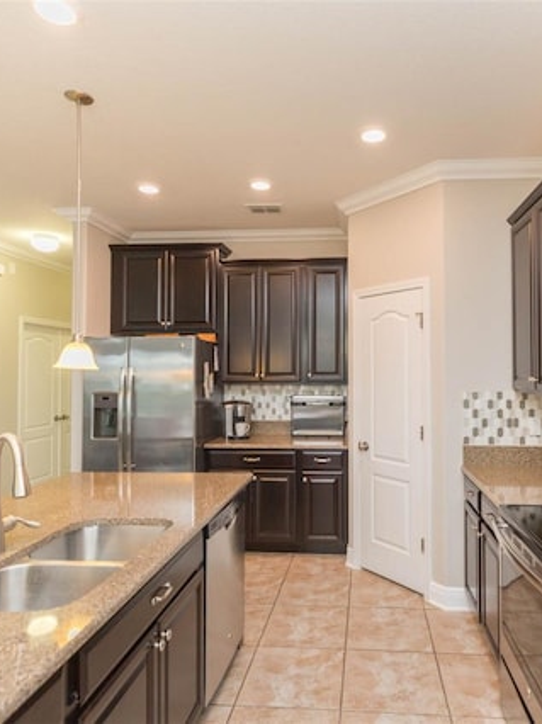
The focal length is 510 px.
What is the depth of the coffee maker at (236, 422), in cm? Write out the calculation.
Opposite edges: (237, 399), (237, 439)
Actual size ≈ 35.1 cm
Size in the image = 439 − 399 = 40 px
Distance = focal length × actual size ÷ size in the image = 510 × 35.1 ÷ 40 = 447.5 cm
